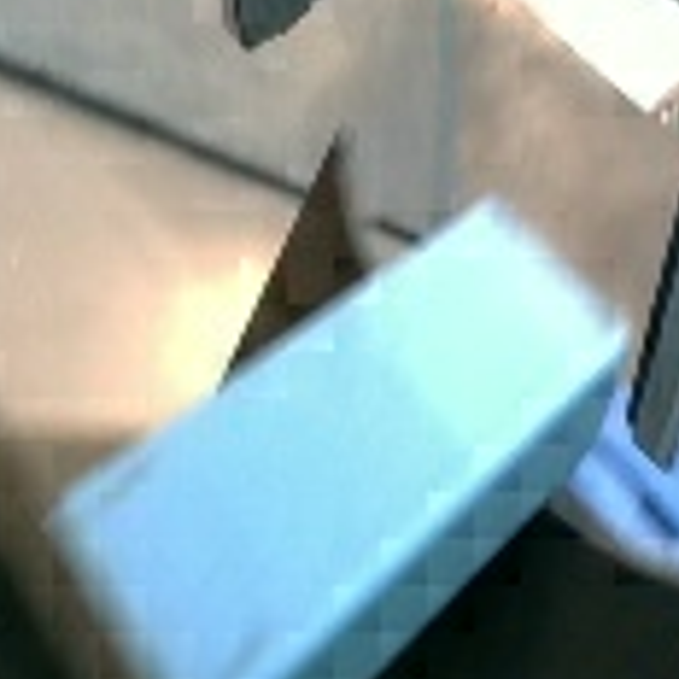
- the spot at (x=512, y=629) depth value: 7.3 in.
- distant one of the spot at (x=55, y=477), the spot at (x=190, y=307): The spot at (x=190, y=307).
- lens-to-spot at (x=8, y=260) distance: 10.1 in.
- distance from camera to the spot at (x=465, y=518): 5.9 in.
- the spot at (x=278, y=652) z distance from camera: 5.1 in.
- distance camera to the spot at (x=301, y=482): 5.8 in.
